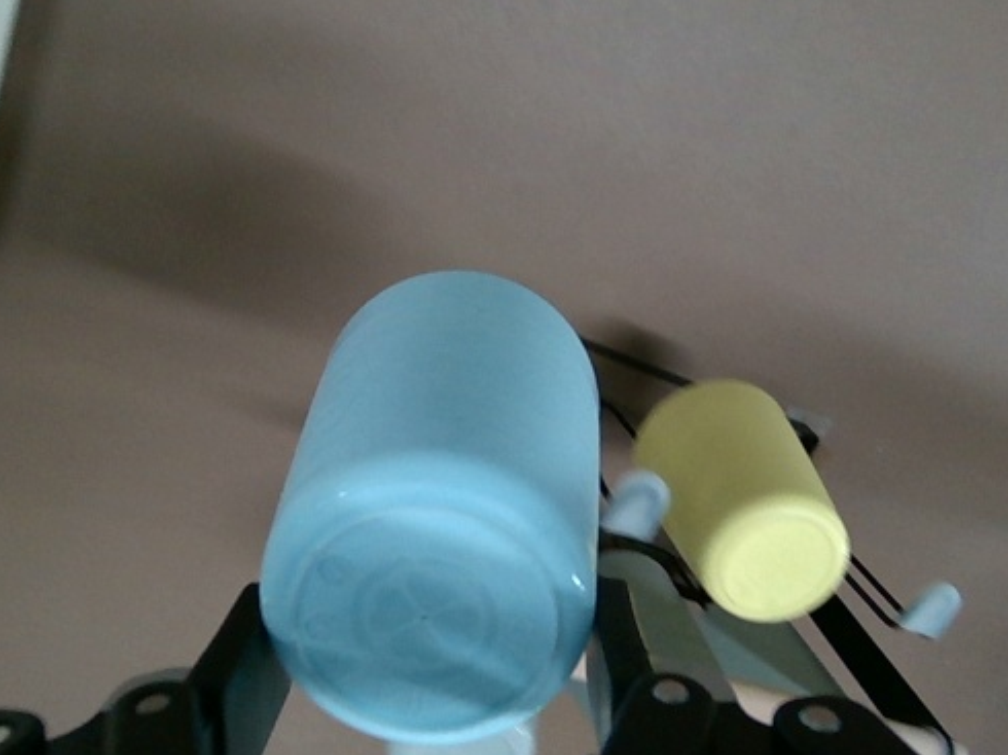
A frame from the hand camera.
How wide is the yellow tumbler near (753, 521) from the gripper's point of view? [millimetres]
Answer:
Around 64 millimetres, I'd say.
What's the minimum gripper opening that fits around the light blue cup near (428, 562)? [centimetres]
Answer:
Somewhere near 5.5 centimetres.
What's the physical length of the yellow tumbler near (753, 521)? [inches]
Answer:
Somewhere around 4.4 inches.
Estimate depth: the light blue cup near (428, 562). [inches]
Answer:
Looks like 5.1 inches.
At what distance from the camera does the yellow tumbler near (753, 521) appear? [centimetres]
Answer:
Looks like 30.6 centimetres.
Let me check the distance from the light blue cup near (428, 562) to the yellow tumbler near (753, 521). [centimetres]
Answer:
Best guess: 21.4 centimetres.
